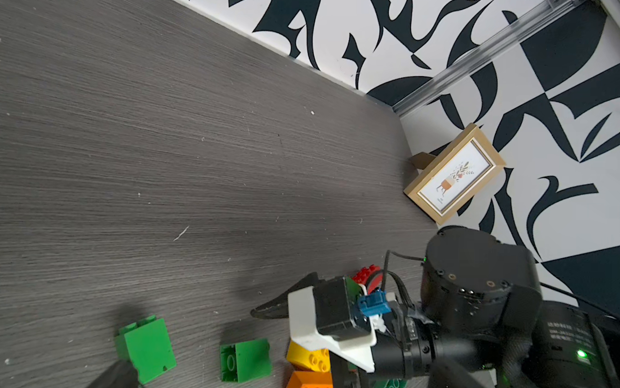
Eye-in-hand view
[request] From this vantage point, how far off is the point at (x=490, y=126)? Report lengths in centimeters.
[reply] 81.9 centimeters
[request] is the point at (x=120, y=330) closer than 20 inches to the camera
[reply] yes
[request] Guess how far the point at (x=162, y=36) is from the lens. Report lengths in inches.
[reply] 15.8 inches
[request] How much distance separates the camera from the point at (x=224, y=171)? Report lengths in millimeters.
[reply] 389 millimeters
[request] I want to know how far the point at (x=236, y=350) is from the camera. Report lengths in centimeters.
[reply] 28.1 centimeters
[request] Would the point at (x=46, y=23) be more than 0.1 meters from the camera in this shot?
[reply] yes
